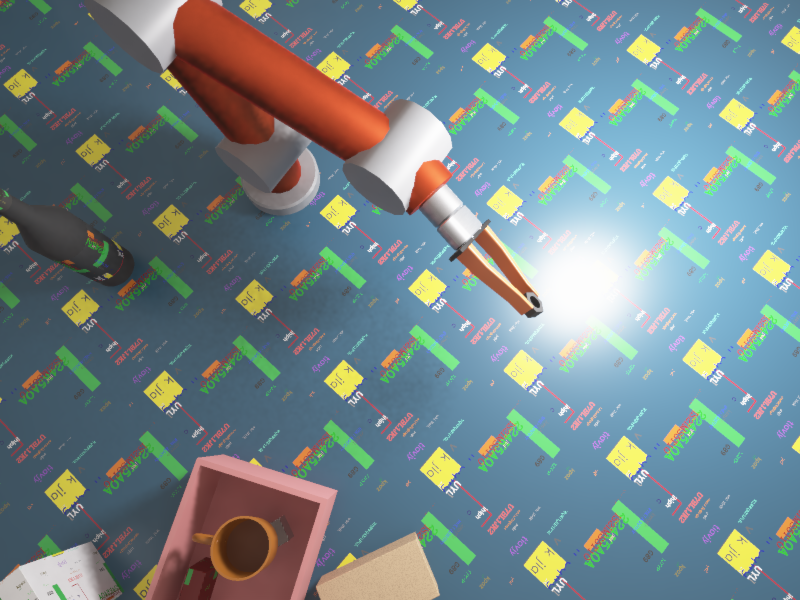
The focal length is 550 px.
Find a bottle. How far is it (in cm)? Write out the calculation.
Pixel: (68, 240)
Edge pixels: (51, 259), (73, 215)
Size in the image = √((73 - 51)² + (259 - 215)²) = 49 px
Physical size ≈ 7.3 cm
Depth = focal length · physical size / size in the image = 550 · 7.3 / 49 = 81.9 cm
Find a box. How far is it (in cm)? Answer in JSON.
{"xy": [383, 575], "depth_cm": 80.4}
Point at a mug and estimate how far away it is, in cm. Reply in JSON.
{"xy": [241, 547], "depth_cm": 82.4}
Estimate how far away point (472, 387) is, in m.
0.933
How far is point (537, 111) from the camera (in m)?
1.056
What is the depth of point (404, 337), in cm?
95.4
